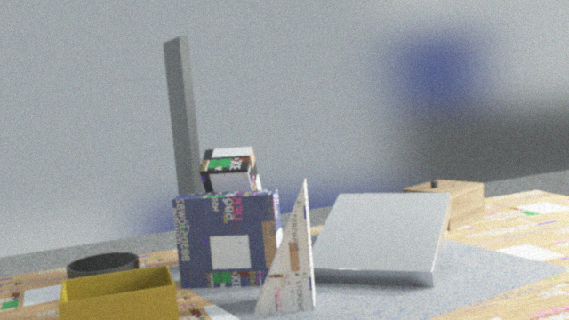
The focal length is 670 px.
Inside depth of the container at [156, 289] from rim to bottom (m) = 0.041
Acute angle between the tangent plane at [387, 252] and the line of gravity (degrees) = 71
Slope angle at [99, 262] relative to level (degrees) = 85
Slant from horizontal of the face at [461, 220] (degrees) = 90
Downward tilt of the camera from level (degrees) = 7
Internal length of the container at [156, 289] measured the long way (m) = 0.108
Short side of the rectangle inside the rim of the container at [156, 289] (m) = 0.077
